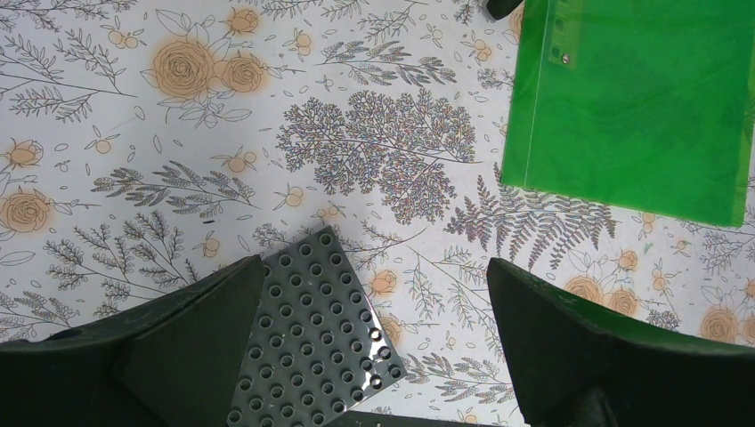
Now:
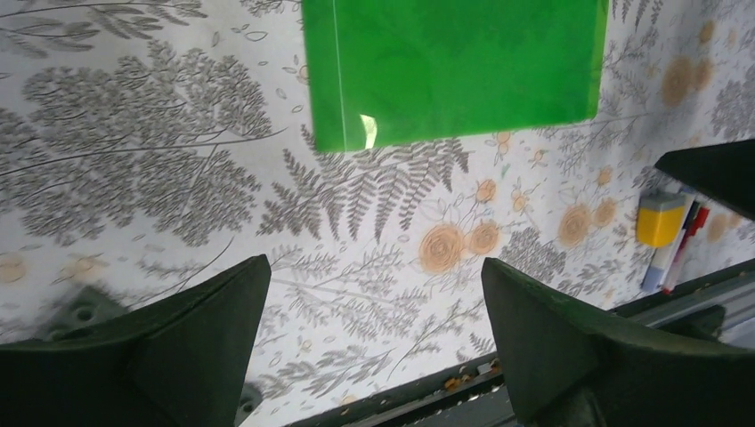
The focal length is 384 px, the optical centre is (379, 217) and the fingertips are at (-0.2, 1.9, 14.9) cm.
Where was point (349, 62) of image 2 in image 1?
[537, 129]
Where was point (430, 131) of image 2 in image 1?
[587, 194]
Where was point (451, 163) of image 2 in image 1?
[600, 225]
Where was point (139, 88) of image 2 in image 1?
[405, 112]
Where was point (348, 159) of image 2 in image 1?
[521, 196]
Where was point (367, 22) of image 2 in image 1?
[554, 107]
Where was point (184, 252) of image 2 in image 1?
[393, 225]
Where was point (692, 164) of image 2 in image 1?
out of view
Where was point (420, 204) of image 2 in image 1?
[569, 251]
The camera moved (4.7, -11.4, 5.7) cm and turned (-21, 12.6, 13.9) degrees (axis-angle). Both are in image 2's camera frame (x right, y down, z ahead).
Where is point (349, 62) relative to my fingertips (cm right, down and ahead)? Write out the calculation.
In image 1: (537, 129)
Lens distortion: small
With the camera's turn undone = (537, 129) rotated by (21, -12.6, -13.9) degrees = (418, -61)
Parallax in y = -61 - 62 = -123 px
Pixels from centre = -61 - 217 = -278 px
Depth = (focal length · move down - pixels from centre · move ahead) / parallax = (384 · (-11.4) - (-278) · 5.7) / (-123) = (-4377.6 - (-1584.6)) / (-123) = -2793 / (-123) = 22.7 cm
Right of the camera = (x - centre x) · depth / focal length = (349 - 379) · 22.7 / 384 = -1.8 cm
Down from the camera = (y - centre y) · depth / focal length = (62 - 217) · 22.7 / 384 = -9.2 cm
Offset = (right, down, depth) - fingertips = (-1.8, -9.2, 22.7) - (-0.2, 1.9, 14.9) = (-1.6, -11.1, 7.8) cm
Between the fingers? no
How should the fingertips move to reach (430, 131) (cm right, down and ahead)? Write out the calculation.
In image 1: (587, 194)
Lens distortion: small
With the camera's turn undone = (587, 194) rotated by (21, -12.6, -13.9) degrees = (476, 10)
Parallax in y = 10 - 131 = -121 px
Pixels from centre = 10 - 217 = -207 px
Depth = (focal length · move down - pixels from centre · move ahead) / parallax = (384 · (-11.4) - (-207) · 5.7) / (-121) = (-4377.6 - (-1179.9)) / (-121) = -3197.7 / (-121) = 26.4 cm
Right of the camera = (x - centre x) · depth / focal length = (430 - 379) · 26.4 / 384 = 3.5 cm
Down from the camera = (y - centre y) · depth / focal length = (131 - 217) · 26.4 / 384 = -5.9 cm
Offset = (right, down, depth) - fingertips = (3.5, -5.9, 26.4) - (-0.2, 1.9, 14.9) = (3.7, -7.8, 11.5) cm
Between the fingers? no
